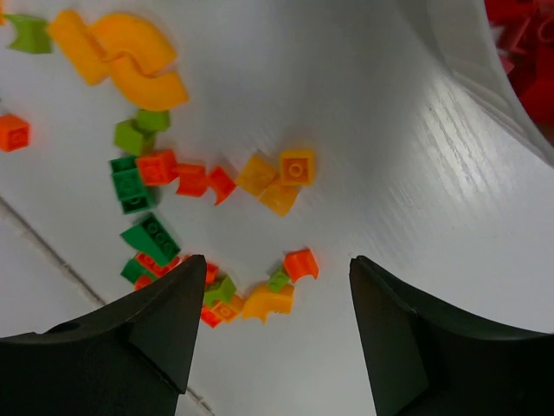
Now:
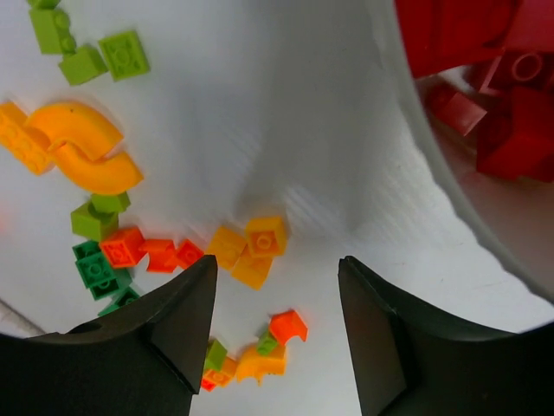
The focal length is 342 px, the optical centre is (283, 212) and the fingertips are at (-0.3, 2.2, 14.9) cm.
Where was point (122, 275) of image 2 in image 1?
[150, 195]
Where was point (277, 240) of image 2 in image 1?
[308, 170]
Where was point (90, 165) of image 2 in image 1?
[142, 80]
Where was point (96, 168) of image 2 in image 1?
[147, 83]
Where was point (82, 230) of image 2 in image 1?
[123, 142]
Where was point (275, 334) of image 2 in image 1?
[288, 269]
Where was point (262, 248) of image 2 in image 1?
[293, 176]
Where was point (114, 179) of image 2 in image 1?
[162, 97]
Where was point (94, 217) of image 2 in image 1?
[137, 131]
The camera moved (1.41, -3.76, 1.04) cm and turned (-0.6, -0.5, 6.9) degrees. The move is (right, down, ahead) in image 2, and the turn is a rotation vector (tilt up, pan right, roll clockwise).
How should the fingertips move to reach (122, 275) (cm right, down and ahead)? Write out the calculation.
Match in image 1: (150, 195)
Lens distortion: small
Without the rotation = (150, 195) rotated by (0.6, 0.5, -6.9) degrees = (152, 207)
Shift in y = 207 − 275 = -68 px
Pixels from centre = 207 − 212 = -5 px
Depth = (focal length × move down − pixels from centre × move ahead) / shift = (342 × (-3.76) − (-5) × 1.04) / (-68) = (-1285.92 − (-5.2)) / (-68) = -1280.72 / (-68) = 18.8 cm
Right of the camera = (x − centre x) × depth / focal length = (122 − 283) × 18.8 / 342 = -8.9 cm
Down from the camera = (y − centre y) × depth / focal length = (275 − 212) × 18.8 / 342 = 3.5 cm
From the fingertips = (right, down, depth) − fingertips = (-8.9, 3.5, 18.8) − (-0.3, 2.2, 14.9) = (-8.6, 1.3, 3.9) cm
Between the fingers? no
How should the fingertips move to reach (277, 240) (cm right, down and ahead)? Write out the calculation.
Match in image 1: (308, 170)
Lens distortion: small
Without the rotation = (308, 170) rotated by (0.6, 0.5, -6.9) degrees = (306, 163)
Shift in y = 163 − 240 = -77 px
Pixels from centre = 163 − 212 = -49 px
Depth = (focal length × move down − pixels from centre × move ahead) / shift = (342 × (-3.76) − (-49) × 1.04) / (-77) = (-1285.92 − (-50.96)) / (-77) = -1234.96 / (-77) = 16.0 cm
Right of the camera = (x − centre x) × depth / focal length = (277 − 283) × 16.0 / 342 = -0.3 cm
Down from the camera = (y − centre y) × depth / focal length = (240 − 212) × 16.0 / 342 = 1.3 cm
From the fingertips = (right, down, depth) − fingertips = (-0.3, 1.3, 16.0) − (-0.3, 2.2, 14.9) = (0.0, -0.9, 1.1) cm
Between the fingers? maybe
